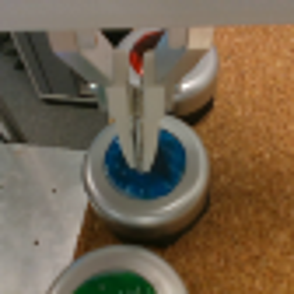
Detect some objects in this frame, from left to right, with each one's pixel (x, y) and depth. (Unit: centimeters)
silver metal plate: [43, 204]; 69.1 cm
silver green round container: [113, 267]; 16.5 cm
silver green round container: [131, 218]; 17.7 cm

